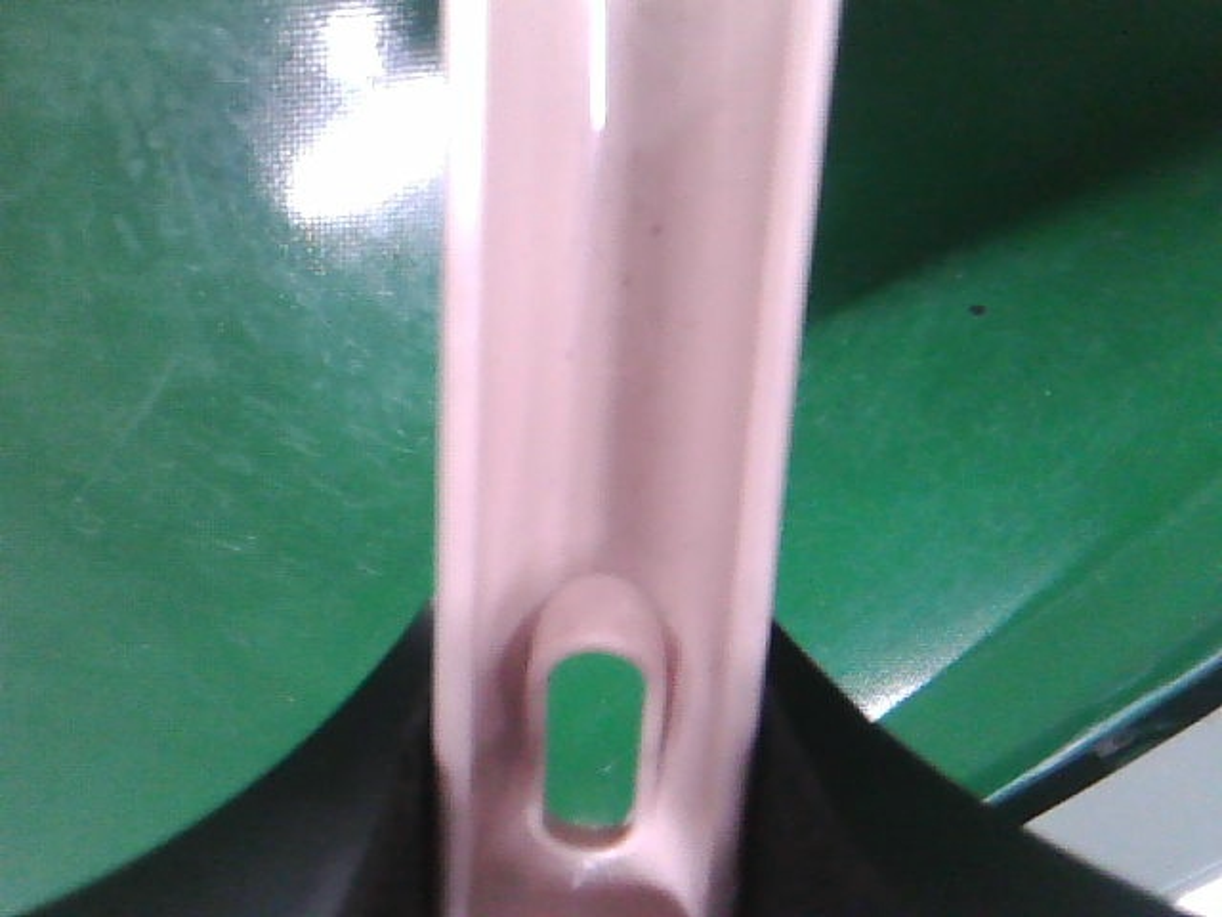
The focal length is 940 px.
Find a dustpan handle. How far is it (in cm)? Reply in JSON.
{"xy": [621, 383], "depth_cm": 11.2}
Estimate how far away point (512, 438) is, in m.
0.105
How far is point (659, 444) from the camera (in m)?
0.109
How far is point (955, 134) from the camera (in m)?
0.152
